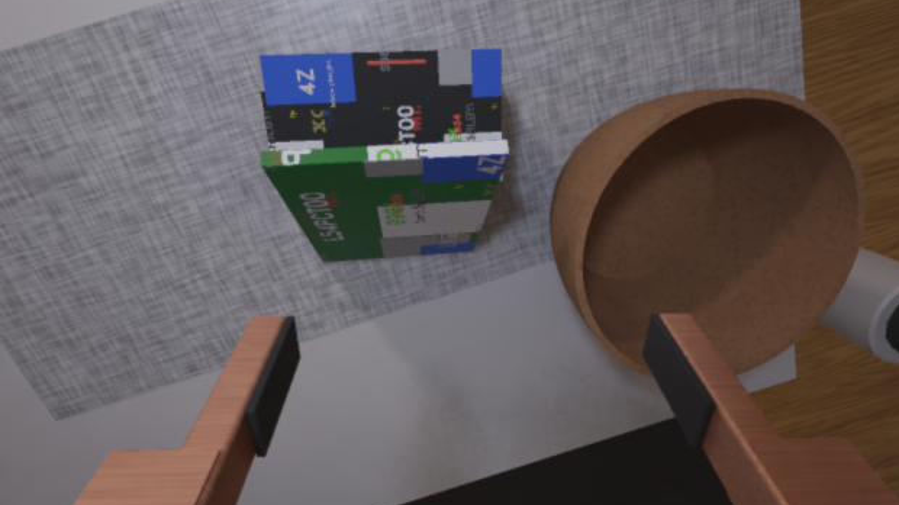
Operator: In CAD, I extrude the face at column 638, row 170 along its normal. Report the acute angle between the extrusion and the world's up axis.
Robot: Approximately 0°.
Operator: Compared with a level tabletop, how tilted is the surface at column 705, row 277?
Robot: Approximately 73°.
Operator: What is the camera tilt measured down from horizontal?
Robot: Approximately 71°.
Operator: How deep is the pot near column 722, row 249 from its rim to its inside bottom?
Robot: Approximately 5 in.
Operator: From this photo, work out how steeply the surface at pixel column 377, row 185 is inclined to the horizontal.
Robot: Approximately 55°.
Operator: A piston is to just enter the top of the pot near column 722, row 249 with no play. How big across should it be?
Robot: Approximately 7 in.
